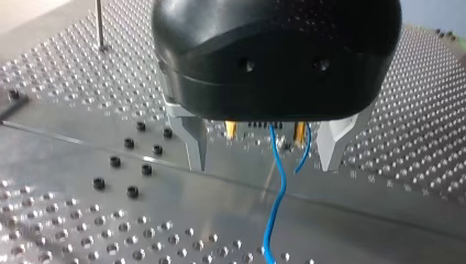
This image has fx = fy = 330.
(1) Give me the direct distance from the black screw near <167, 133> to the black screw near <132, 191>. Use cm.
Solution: 8.8 cm
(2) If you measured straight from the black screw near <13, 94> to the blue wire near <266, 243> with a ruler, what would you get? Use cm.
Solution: 30.8 cm
